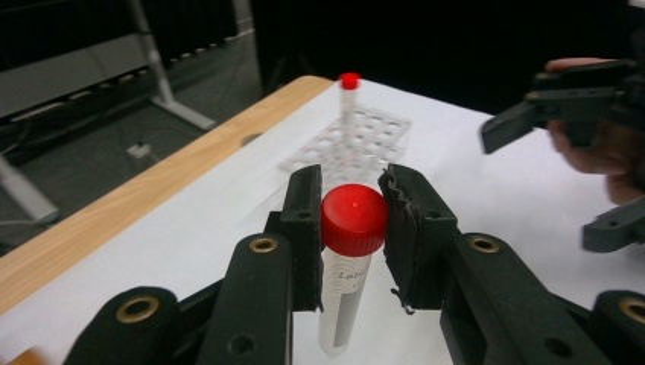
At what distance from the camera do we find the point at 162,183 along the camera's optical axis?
45.1cm

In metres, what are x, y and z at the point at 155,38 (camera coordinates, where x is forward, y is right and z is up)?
(2.045, -1.038, 0.900)

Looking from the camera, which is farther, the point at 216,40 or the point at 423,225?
the point at 216,40

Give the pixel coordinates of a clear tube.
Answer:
(344,300)

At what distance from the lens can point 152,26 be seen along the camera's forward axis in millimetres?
1996

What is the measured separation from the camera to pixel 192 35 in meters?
2.232

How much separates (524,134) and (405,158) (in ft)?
0.712

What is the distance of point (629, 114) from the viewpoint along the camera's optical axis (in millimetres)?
202

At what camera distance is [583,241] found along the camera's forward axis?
0.166m

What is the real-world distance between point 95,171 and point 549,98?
1625 mm

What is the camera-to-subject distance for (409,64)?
1093 mm

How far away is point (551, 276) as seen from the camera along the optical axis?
321 millimetres

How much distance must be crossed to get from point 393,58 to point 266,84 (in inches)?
28.10

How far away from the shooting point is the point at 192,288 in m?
0.312

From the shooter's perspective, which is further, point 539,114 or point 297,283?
point 539,114

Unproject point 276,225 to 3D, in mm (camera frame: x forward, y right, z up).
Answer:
(85, -12, -11)

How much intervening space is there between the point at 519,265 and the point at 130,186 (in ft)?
1.596
